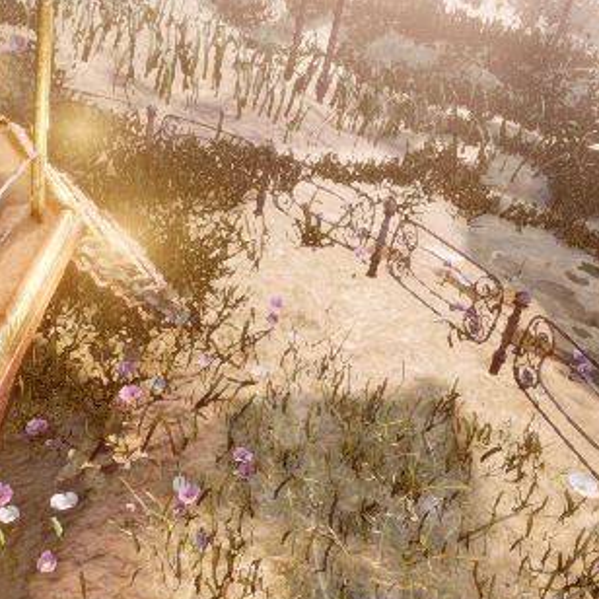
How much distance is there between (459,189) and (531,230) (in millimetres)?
1353

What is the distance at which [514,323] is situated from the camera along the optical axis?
20.9 ft

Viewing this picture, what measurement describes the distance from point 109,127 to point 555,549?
8.96m

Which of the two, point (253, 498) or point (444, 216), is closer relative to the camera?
point (253, 498)

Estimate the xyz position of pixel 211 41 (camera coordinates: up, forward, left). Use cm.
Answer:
(669, 1508, 230)

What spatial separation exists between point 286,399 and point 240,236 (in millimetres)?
3067

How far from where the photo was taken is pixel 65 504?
465 centimetres

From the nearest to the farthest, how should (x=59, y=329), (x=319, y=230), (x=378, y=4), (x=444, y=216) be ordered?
(x=59, y=329), (x=319, y=230), (x=444, y=216), (x=378, y=4)

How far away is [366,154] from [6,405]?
860 cm

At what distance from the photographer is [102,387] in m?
5.86

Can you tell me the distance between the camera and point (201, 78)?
1309 cm

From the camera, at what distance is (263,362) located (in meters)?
6.53

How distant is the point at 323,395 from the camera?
5.95 metres

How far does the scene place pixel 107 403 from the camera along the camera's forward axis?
5.81 m

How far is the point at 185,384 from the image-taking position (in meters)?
6.21

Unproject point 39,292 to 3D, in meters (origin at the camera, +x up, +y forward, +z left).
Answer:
(0.08, 4.08, 1.69)

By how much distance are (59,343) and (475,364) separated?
4272 millimetres

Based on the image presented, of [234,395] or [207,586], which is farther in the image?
[234,395]

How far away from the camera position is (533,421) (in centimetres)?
625

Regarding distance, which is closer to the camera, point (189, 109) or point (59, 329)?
point (59, 329)

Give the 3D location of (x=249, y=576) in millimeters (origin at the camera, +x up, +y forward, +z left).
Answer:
(-1831, 4707, 348)

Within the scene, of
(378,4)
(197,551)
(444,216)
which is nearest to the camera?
(197,551)

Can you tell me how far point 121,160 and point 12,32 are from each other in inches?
203
